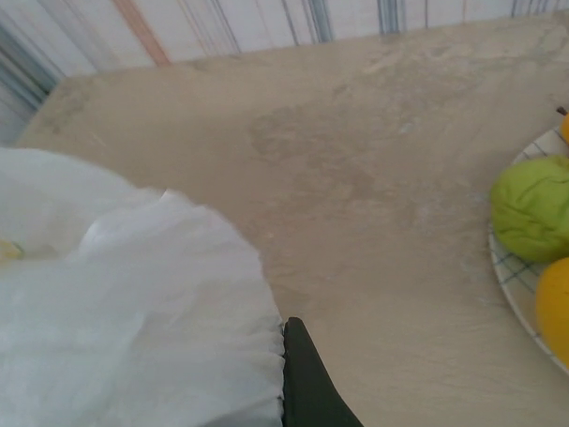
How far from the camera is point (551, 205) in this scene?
221 millimetres

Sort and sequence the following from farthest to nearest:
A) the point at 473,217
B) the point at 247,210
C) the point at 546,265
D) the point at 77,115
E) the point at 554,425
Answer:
the point at 77,115 > the point at 247,210 > the point at 473,217 > the point at 546,265 > the point at 554,425

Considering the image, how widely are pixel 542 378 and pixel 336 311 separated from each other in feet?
0.45

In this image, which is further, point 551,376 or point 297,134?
point 297,134

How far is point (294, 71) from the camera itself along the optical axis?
18.31 inches

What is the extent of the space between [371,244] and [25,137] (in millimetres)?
602

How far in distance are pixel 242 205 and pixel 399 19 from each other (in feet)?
0.94

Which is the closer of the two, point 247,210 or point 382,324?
point 382,324

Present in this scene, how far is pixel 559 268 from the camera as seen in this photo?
20.5 cm

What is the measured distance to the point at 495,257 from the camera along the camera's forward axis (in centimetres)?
26.6

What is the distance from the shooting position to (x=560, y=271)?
204mm

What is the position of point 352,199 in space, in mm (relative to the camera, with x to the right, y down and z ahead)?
(63, -13, 342)

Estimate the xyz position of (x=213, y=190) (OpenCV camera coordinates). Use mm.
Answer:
(-78, -25, 403)

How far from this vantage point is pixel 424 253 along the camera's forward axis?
29.5 cm

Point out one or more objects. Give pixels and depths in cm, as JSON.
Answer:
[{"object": "round white grid-patterned plate", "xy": [514, 282], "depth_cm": 25.4}]

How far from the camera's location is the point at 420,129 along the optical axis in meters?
0.36

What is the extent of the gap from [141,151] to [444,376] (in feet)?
1.39

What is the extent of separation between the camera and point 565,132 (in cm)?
28.2
